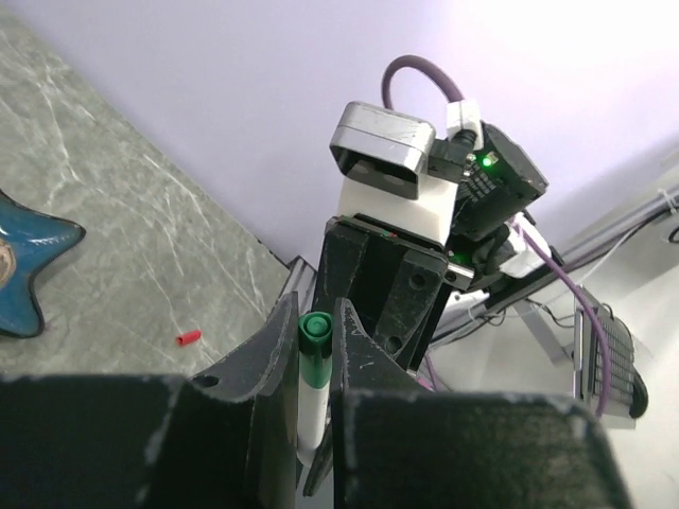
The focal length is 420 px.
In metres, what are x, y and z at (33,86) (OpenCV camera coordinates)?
(-0.422, -0.237, 0.569)

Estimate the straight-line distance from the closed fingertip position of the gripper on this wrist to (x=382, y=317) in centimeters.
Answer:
5.9

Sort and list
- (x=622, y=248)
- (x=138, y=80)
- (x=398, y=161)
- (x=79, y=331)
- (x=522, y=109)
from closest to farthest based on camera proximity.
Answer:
(x=398, y=161)
(x=79, y=331)
(x=522, y=109)
(x=138, y=80)
(x=622, y=248)

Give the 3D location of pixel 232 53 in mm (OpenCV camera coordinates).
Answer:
(-167, -323, 653)

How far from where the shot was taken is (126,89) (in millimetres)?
704

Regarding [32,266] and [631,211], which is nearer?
[32,266]

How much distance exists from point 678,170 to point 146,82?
87.1 centimetres

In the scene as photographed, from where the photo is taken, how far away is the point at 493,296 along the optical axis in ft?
1.826

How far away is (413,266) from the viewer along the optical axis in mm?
193

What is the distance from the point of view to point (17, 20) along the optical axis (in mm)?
624

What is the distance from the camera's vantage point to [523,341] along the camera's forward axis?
3.008 ft

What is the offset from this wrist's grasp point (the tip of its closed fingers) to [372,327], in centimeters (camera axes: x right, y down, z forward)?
(2.4, 1.8, 6.3)

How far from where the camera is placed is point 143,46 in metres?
0.665

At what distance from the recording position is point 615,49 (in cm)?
58.3

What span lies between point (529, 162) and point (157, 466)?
0.273m

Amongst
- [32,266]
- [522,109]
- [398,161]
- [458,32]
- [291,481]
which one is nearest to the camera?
[291,481]

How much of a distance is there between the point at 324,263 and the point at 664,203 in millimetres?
689

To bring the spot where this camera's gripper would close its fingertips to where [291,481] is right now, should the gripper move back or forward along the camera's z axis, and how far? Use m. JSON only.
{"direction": "back", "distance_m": 0.041}

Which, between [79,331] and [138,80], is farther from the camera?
[138,80]

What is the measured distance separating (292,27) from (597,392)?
696 mm

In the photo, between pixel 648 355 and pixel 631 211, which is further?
pixel 648 355

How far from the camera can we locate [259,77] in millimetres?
665

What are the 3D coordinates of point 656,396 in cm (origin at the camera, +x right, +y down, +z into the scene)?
(70.2, 30.7, 90.6)

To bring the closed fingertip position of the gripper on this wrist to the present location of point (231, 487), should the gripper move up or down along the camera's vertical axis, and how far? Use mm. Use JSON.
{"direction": "down", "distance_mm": 16}

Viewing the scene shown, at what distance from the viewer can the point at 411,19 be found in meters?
0.598

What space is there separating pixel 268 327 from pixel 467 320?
2.397ft

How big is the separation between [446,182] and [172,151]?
0.668 m
